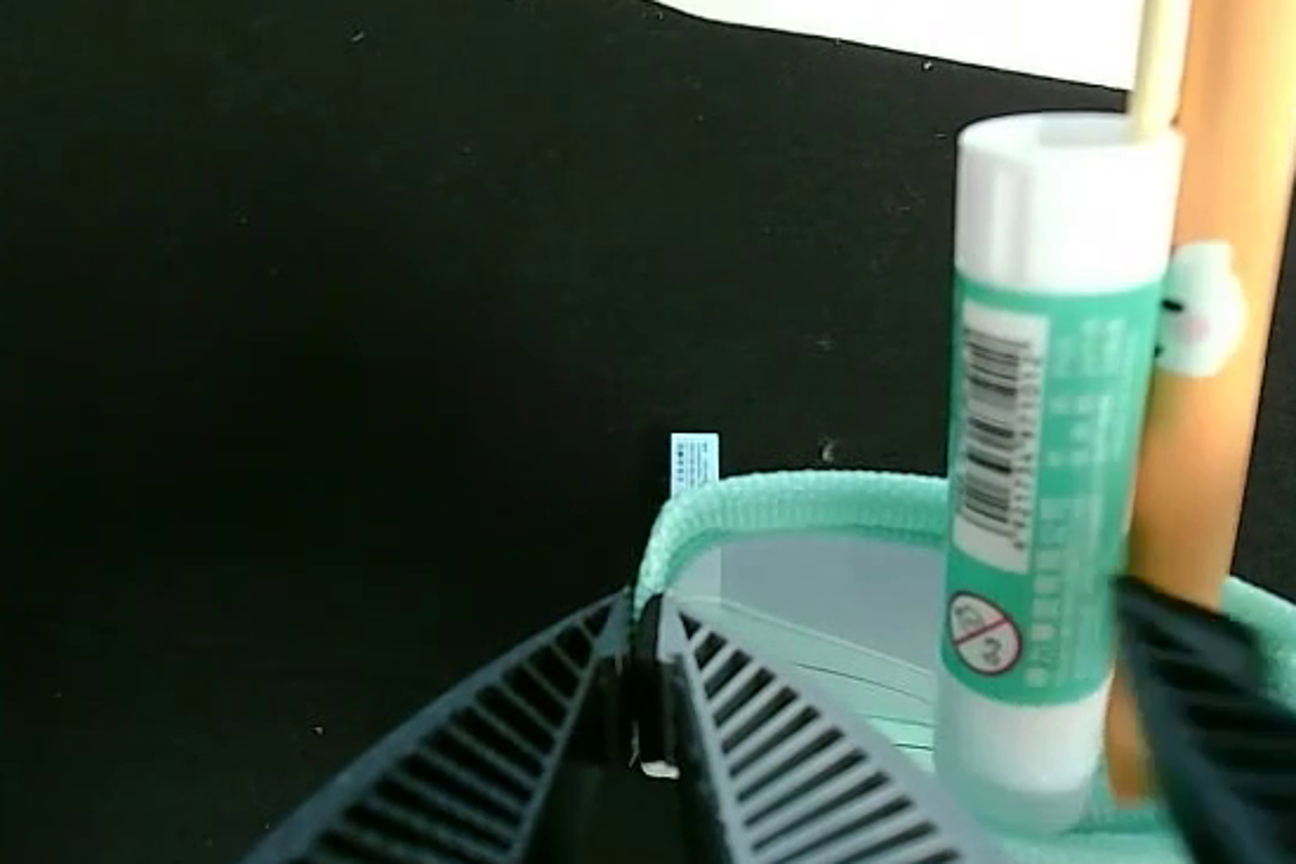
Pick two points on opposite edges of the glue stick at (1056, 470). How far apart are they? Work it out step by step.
True size ≈ 2.1 cm
Edge pixels: (951, 464), (1132, 475)
Size in the image = √((1132 − 951)² + (475 − 464)²) = 181 px
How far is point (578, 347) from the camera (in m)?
0.316
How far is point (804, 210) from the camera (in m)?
0.333
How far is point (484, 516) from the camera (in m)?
0.301
